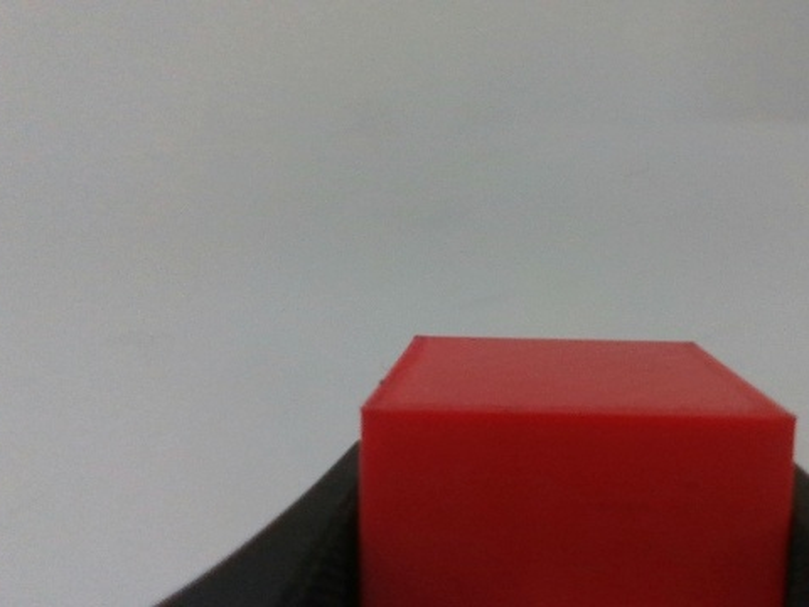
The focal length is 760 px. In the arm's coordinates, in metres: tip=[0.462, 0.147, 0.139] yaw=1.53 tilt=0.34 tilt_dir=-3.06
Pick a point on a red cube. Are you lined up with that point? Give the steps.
Red cube: at (578, 469)
Spot straight below the gripper: (556, 505)
Error right in the image: about 0.003 m
Error up in the image: about 0.012 m
Image right, in the arm's axes = (cos(yaw), sin(yaw)) = (cos(1.53), sin(1.53)) = (0.041, 0.999)
Image up, in the arm's axes = (-sin(yaw), cos(yaw)) = (-0.999, 0.041)
Move = error right * image right + error up * image up = 0.003 * (0.041, 0.999) + 0.012 * (-0.999, 0.041) = (-0.012, 0.003) m
Goal = tip + move = (0.462, 0.147) + (-0.012, 0.003) = (0.450, 0.150) m
Distance to move = sqrt((-0.012)^2 + 0.003^2) = 0.012 m
Lined up (within 0.02 m)? 0.012 < 0.02, so yes
